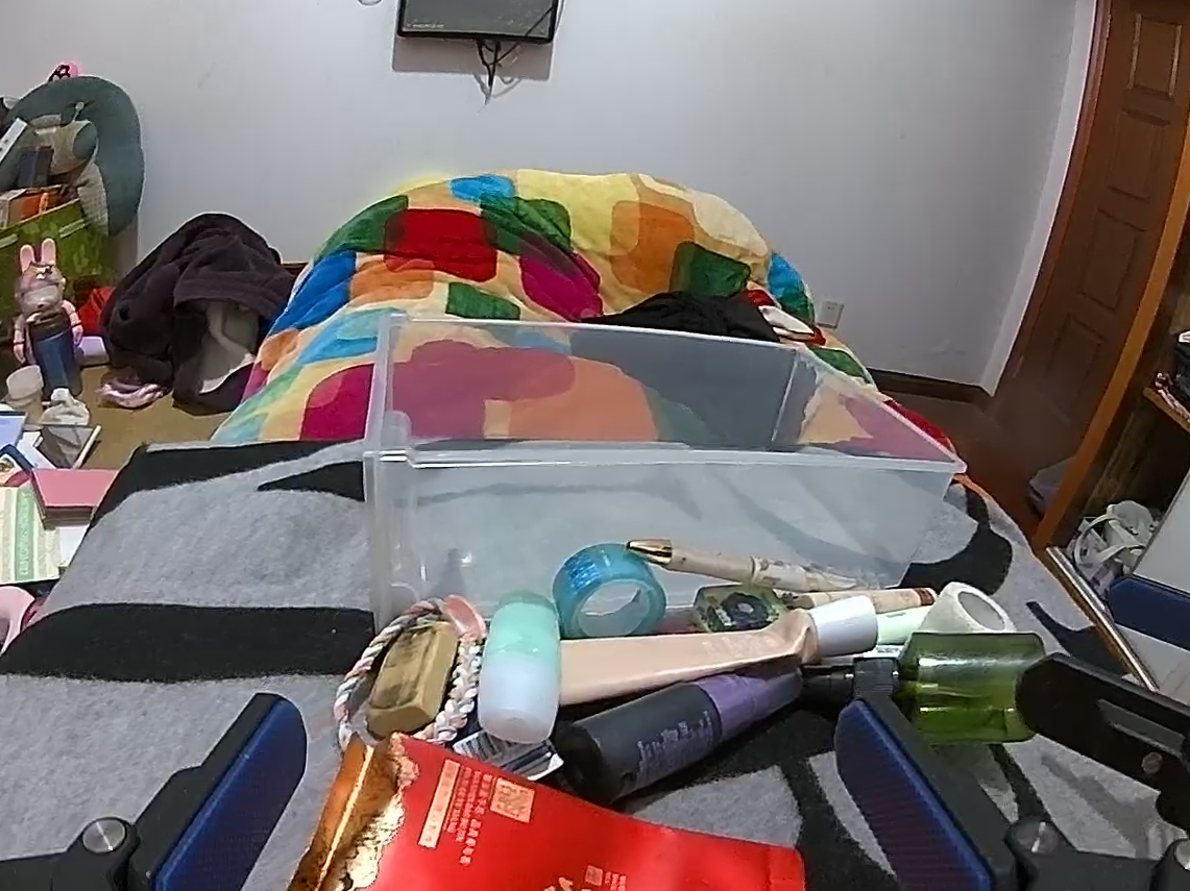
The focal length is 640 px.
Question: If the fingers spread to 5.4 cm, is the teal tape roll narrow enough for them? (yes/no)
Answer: yes

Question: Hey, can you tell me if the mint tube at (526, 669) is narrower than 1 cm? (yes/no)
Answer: no

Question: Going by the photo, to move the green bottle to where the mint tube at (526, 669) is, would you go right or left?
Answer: left

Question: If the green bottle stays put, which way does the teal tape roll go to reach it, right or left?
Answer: right

